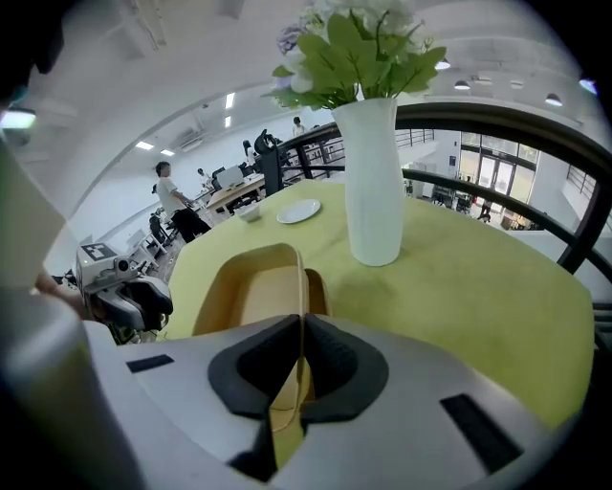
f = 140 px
### Report the depth value at pixel (428, 258).
approx. 20.5 centimeters

### Please identify which of pixel (227, 157) and pixel (403, 140) is nearest the camera.
pixel (403, 140)

### Tell me which of pixel (381, 229) and pixel (318, 259) is more distant from the lens.
pixel (318, 259)

### Can you tell how far pixel (228, 242) is from the camera?
approx. 48.5 centimeters

### Tell me the distance from the camera to pixel (285, 326).
approx. 8.6 centimeters

